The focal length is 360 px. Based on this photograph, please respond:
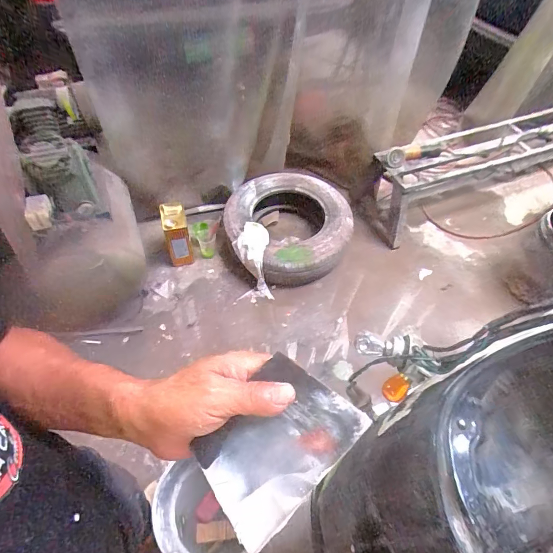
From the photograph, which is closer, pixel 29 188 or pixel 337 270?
pixel 29 188

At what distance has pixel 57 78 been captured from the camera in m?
1.262

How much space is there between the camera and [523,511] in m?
0.236

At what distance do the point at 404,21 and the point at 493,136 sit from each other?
787 mm

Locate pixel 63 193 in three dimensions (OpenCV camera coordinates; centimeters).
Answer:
(-64.9, -25.2, 110.3)

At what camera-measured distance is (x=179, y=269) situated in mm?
1677

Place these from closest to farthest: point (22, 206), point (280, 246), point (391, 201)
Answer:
point (22, 206), point (280, 246), point (391, 201)

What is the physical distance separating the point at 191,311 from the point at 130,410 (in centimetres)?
136.7

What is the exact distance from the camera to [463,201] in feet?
7.129

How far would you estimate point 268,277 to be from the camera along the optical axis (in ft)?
5.243

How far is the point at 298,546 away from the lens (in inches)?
43.37

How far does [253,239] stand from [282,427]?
1349 millimetres

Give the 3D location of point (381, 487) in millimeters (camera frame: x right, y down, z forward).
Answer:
(86, 175, 300)

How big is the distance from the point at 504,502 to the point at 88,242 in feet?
3.920

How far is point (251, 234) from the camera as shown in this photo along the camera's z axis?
1.604m

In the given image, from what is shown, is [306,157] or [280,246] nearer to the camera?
[280,246]

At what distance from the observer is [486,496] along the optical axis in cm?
23.9

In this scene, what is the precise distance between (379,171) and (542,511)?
189.3 centimetres

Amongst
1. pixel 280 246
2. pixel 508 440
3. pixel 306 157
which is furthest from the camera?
pixel 306 157

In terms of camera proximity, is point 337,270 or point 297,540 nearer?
point 297,540

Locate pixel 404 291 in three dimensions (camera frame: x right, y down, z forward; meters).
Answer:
(0.743, 0.085, 2.110)

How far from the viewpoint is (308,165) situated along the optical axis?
2213mm

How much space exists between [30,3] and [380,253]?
1794mm
